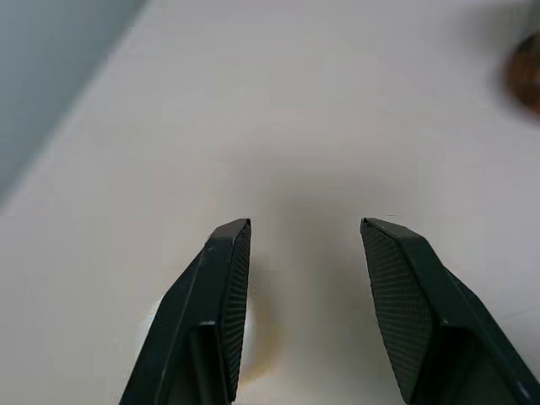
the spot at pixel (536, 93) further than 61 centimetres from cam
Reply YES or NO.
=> NO
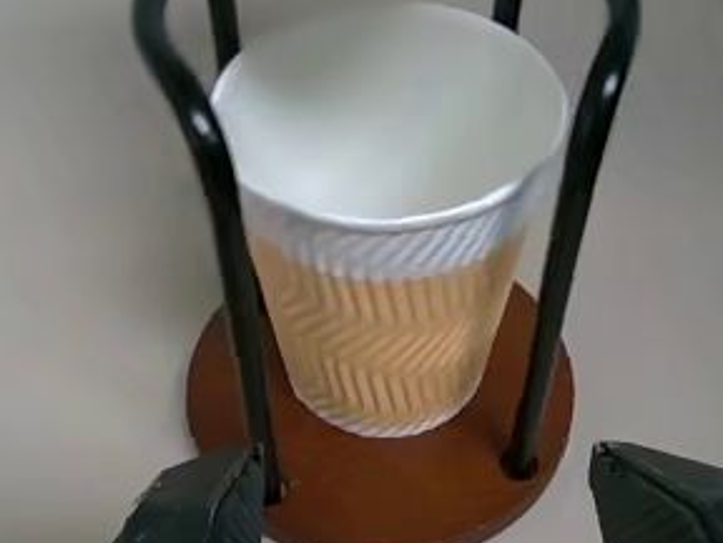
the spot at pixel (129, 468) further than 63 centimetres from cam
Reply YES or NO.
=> NO
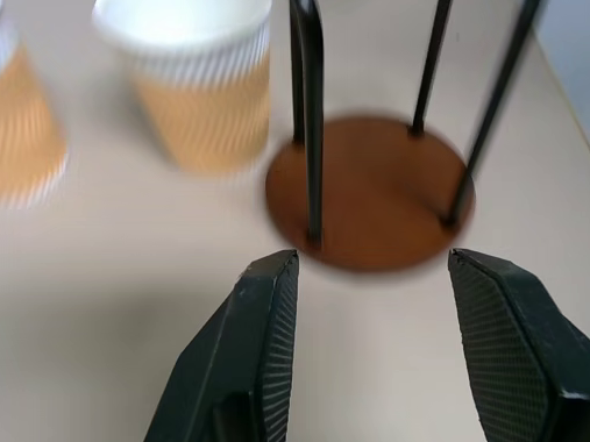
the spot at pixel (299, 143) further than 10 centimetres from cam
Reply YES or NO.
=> YES
